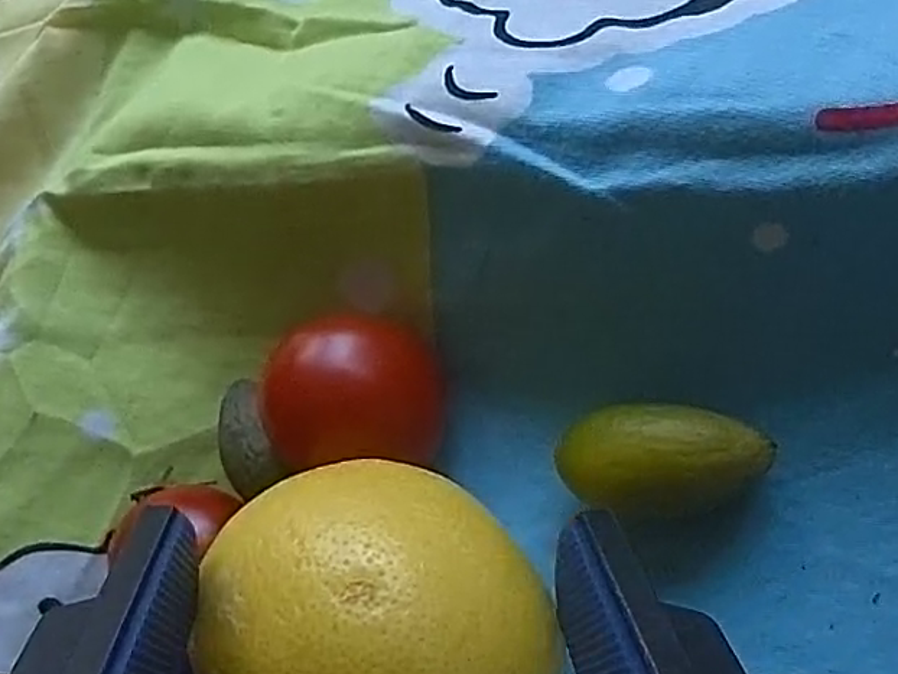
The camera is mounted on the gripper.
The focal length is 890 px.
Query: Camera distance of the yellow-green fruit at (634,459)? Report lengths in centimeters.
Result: 12.8
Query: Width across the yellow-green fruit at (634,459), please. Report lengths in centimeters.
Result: 1.7
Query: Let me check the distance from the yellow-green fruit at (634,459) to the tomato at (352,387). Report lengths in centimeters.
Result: 4.7
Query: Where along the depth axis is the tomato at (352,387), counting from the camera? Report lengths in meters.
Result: 0.146
